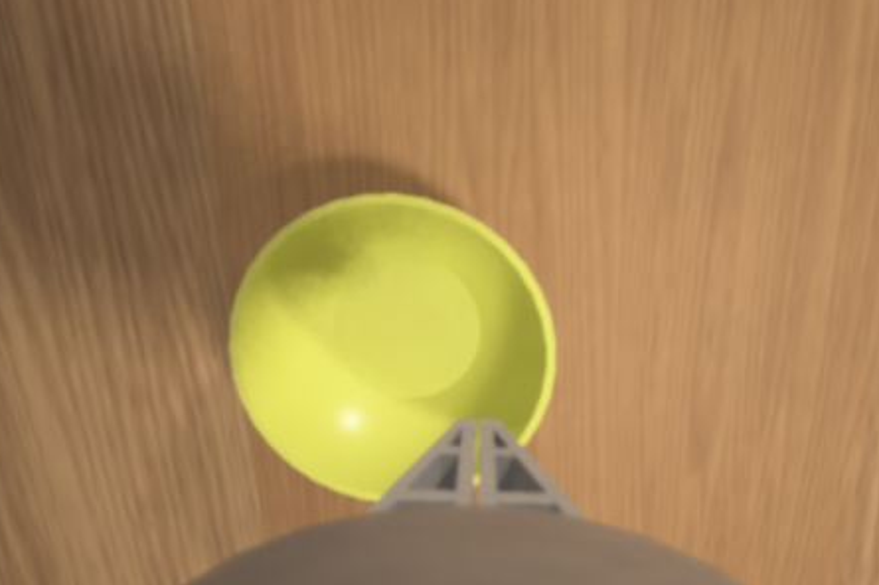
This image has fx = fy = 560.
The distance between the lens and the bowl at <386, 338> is 9in.
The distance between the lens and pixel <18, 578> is 11in.
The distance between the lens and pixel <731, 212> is 9in.
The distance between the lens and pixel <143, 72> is 8in.
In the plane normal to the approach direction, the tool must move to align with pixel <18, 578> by 9in left and 5in down.
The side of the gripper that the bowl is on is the left.
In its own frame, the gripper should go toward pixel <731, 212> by 4in right and 2in up.
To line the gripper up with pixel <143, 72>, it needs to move 5in left.
